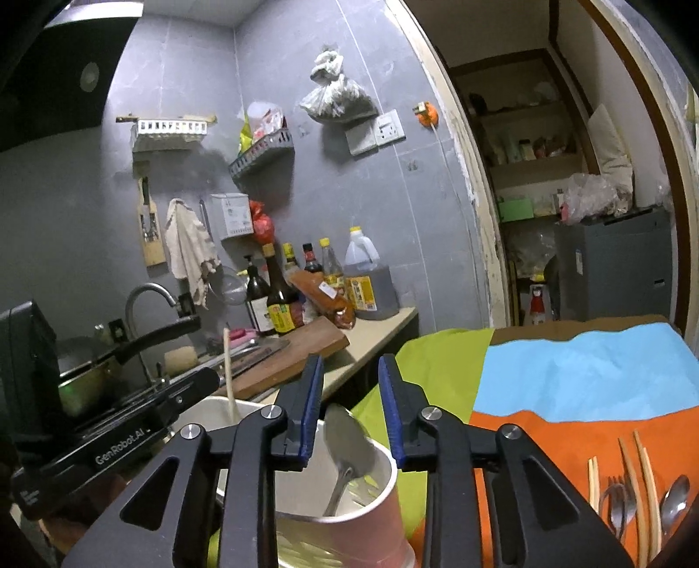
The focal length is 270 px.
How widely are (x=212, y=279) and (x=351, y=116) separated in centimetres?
66.0

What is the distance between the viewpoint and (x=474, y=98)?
1.385m

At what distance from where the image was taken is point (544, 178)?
134.7 centimetres

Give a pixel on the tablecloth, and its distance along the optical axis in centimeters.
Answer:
[568,380], 22.1 centimeters

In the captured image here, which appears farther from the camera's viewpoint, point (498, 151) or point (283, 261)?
point (498, 151)

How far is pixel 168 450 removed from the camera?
2.20 inches

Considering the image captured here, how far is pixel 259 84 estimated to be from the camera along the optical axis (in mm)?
824

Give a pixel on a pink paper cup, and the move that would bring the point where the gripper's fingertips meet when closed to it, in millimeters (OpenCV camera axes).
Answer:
(376, 520), offset (11, 57, -50)

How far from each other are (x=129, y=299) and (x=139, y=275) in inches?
6.97

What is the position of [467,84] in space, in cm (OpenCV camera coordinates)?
(88.9, -152.1, 138.4)

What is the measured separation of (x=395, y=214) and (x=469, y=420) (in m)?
0.577

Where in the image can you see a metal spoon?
(347, 441)

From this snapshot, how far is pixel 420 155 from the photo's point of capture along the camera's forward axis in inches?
24.11

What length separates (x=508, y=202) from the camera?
1422mm

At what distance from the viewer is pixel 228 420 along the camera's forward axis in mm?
199

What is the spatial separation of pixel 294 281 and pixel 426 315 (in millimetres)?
373

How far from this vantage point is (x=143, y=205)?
1.990 feet

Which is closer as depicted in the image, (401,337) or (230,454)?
(230,454)

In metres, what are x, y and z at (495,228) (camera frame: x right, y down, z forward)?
(0.373, -0.159, 0.589)

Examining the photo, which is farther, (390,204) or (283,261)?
(283,261)
